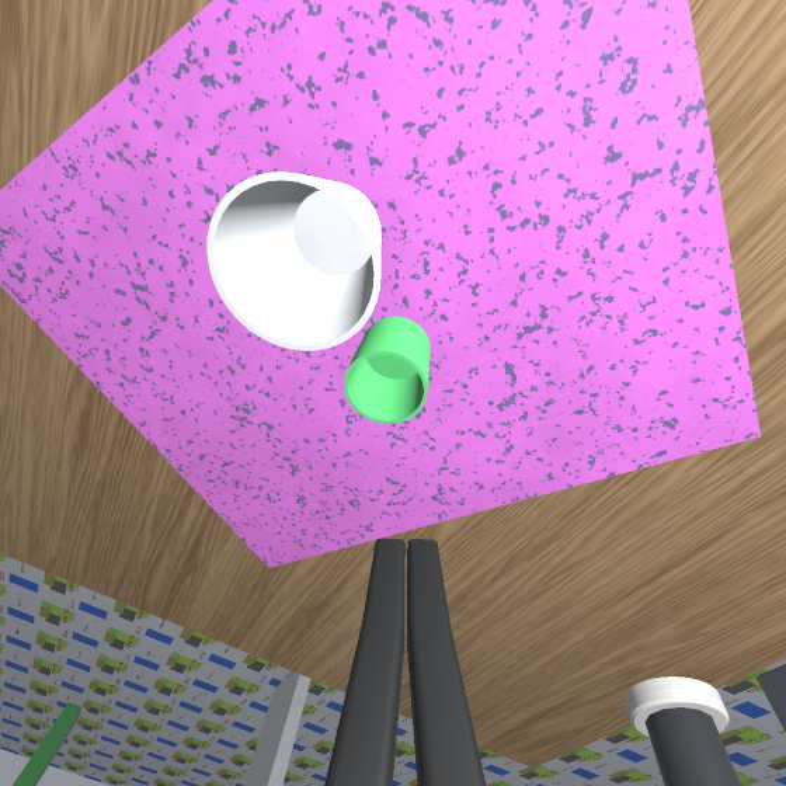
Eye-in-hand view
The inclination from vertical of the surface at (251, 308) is 9°.
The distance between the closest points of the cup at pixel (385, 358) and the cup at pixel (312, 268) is 0.022 m.
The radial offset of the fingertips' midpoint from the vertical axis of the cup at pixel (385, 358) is 0.023 m.
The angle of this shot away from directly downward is 32°.
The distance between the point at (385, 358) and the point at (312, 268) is 0.071 m.
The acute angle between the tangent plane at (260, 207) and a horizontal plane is 81°.
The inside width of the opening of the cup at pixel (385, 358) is 0.042 m.
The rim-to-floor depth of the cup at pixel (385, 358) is 0.047 m.
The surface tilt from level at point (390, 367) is 0°.
